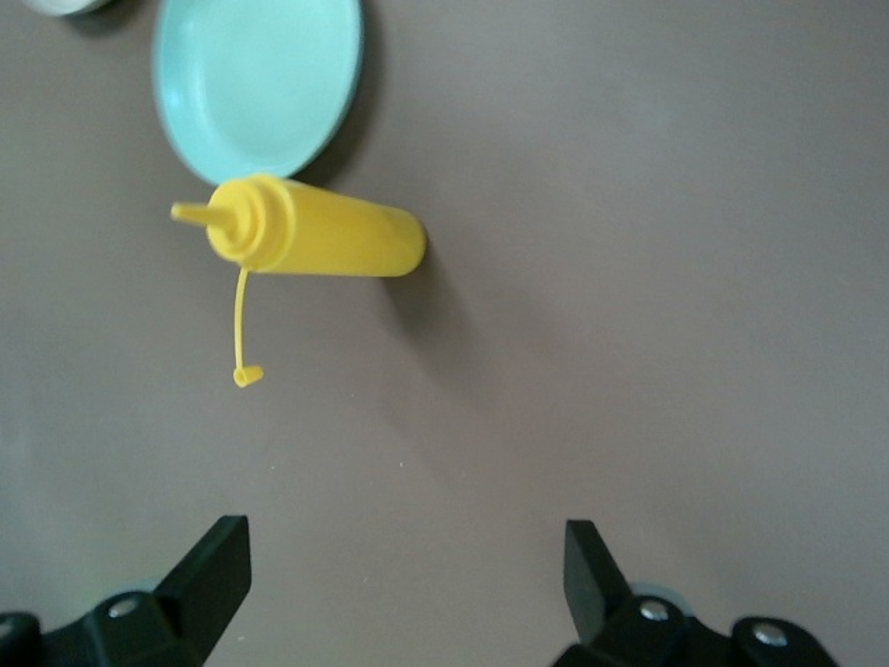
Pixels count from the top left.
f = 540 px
- end effector to the yellow squeeze bottle near x=270, y=223 axial: 3.7 inches
- the yellow squeeze bottle near x=270, y=223 L/R: Left
